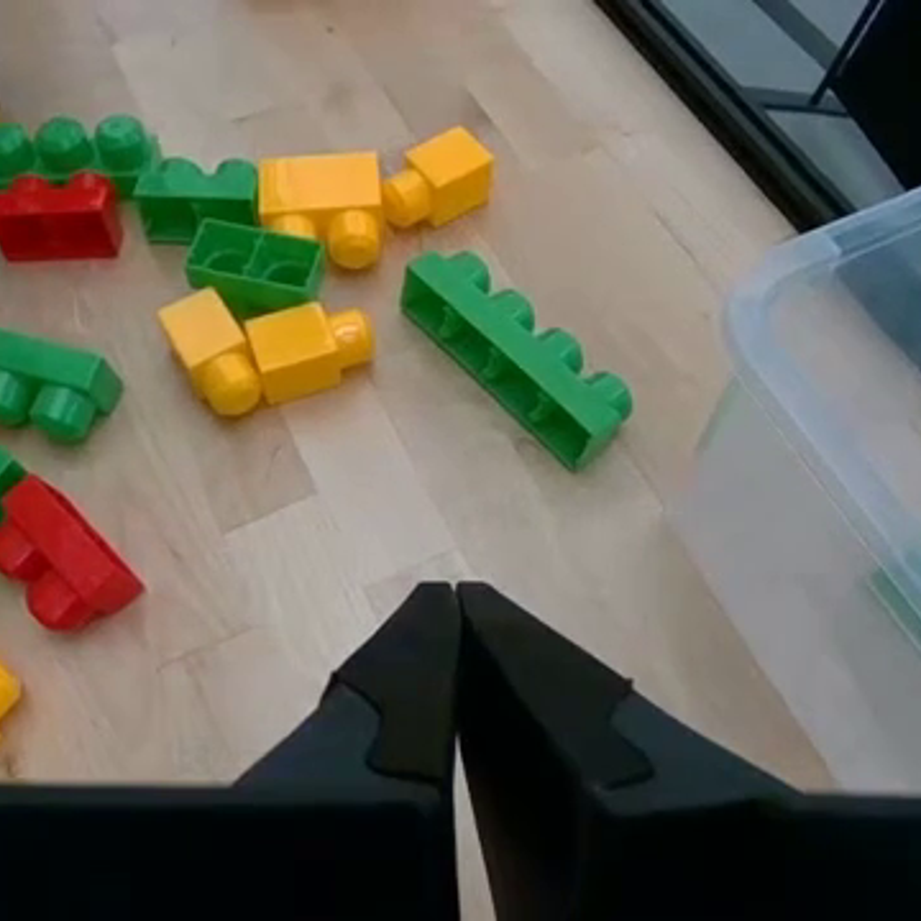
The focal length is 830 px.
> With zero at the image's left edge, would a horizontal ruler reading at the green block at (571, 408) exceed one at the red block at (49, 551)? Format: JSON
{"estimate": "yes"}
> Looking from the camera, where would a wedge on the red block at (49, 551) stop it from drifting sideways into the green block at (571, 408), right or left? Format: JSON
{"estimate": "right"}
> If a scanner read this picture from top to bottom, which of the red block at (49, 551) or the green block at (571, 408) would get scanned last? Format: JSON
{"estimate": "the red block"}
